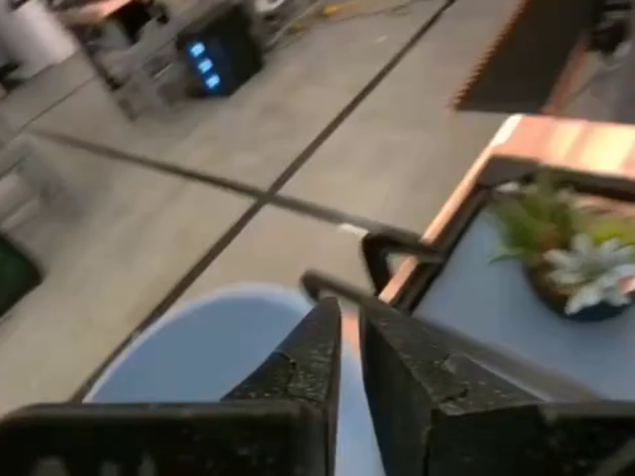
the surface at (x=599, y=370) depth value: 35.9 cm.
deeper object, the surface at (x=570, y=348) vs the surface at (x=218, y=46): The surface at (x=218, y=46).
camera range to the surface at (x=203, y=37): 265.1 cm.
true distance the surface at (x=599, y=370) to the surface at (x=218, y=46): 284.5 cm.
depth at the surface at (x=631, y=134): 51.6 cm.
